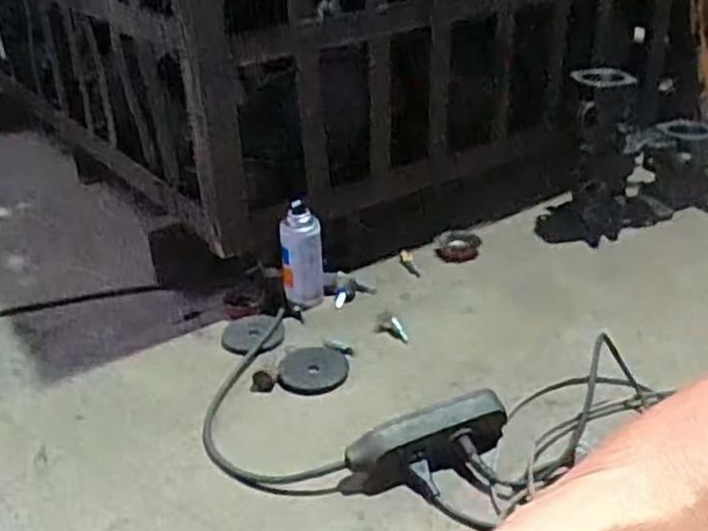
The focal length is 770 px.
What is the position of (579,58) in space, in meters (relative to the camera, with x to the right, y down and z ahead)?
(0.400, -0.366, 1.360)

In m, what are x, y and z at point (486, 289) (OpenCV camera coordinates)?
(0.203, 0.036, 1.170)

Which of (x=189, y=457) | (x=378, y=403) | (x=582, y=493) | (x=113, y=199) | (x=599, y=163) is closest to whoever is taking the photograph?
(x=582, y=493)

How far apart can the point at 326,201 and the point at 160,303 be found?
31.4 centimetres

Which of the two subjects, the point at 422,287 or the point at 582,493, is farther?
the point at 422,287

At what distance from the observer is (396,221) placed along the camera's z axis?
1301 mm

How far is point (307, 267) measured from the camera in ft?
3.705

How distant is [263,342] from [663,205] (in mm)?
773

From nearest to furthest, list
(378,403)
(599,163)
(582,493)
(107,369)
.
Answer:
(582,493) → (378,403) → (107,369) → (599,163)

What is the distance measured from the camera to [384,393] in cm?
94.6

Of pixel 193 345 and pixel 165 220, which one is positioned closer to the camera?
pixel 193 345

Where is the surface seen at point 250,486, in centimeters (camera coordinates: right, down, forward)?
(-11.1, 23.8, 82.6)

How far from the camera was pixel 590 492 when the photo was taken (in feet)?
0.827

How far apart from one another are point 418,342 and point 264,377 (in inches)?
8.59

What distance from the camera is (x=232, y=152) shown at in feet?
3.197

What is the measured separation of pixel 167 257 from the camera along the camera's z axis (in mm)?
1164

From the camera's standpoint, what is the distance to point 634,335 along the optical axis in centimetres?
99.8

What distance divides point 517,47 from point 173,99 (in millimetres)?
550

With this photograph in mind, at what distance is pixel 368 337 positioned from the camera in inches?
42.40

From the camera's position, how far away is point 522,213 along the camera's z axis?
140.0 cm

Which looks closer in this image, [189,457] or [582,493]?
[582,493]

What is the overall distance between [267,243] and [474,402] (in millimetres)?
467

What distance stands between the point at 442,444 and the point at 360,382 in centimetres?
18.6
